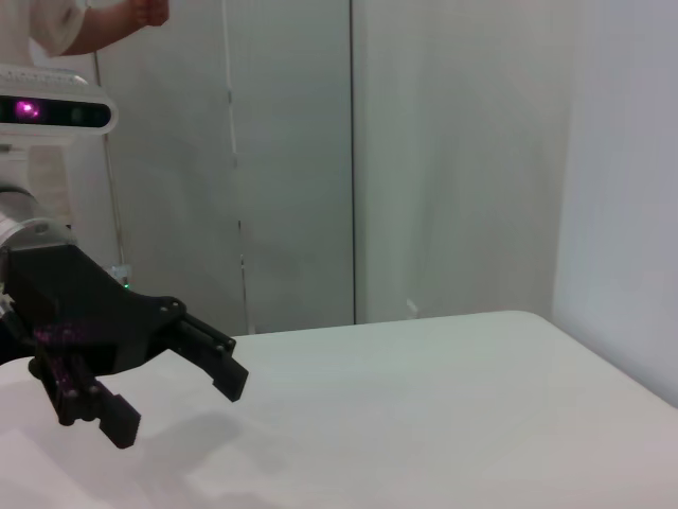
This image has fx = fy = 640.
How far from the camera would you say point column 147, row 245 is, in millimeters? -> Close to 1886 mm.
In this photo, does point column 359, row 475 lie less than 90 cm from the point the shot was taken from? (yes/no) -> yes
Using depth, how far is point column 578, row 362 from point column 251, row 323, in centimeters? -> approx 141.7 cm
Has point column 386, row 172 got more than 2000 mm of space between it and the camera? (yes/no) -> no
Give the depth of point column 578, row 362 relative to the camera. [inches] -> About 27.2 in from the camera.
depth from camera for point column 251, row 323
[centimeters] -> About 199.7 cm from the camera.
